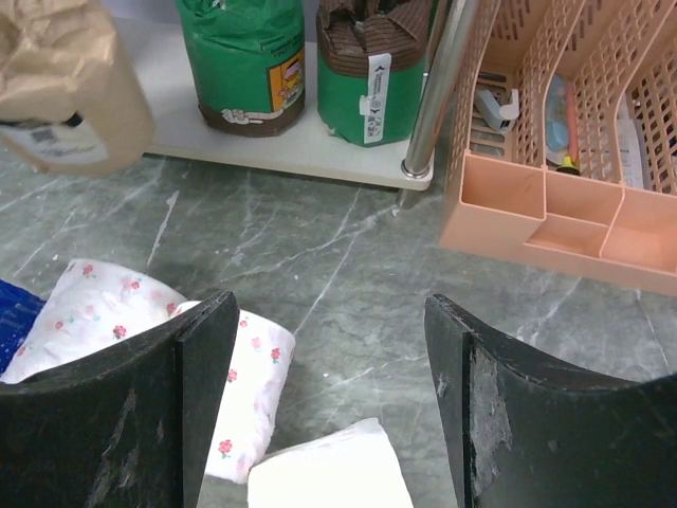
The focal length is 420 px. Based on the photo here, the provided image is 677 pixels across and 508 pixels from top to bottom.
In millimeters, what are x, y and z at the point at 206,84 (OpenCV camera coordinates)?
(-135, -161, 399)

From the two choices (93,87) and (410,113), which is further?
(410,113)

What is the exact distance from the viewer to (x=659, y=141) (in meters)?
0.50

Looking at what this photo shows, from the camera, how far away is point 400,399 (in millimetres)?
396

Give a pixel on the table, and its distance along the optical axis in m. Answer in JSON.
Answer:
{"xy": [330, 318], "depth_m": 0.430}

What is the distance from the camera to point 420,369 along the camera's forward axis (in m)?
0.41

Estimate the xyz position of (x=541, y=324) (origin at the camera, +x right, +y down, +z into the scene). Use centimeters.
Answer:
(20.6, 7.7, 43.7)

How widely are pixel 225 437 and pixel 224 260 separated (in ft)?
0.70

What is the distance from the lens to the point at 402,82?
14.90 inches

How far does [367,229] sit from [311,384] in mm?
183

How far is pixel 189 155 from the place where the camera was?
44.8 centimetres

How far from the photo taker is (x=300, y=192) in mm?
500

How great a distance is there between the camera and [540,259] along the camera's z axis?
45.5 cm

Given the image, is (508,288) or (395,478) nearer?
(395,478)

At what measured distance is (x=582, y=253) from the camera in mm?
455

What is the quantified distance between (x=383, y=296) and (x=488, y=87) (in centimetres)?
35.8

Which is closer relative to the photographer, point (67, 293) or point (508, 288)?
point (67, 293)

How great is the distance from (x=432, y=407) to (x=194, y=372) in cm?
33.4
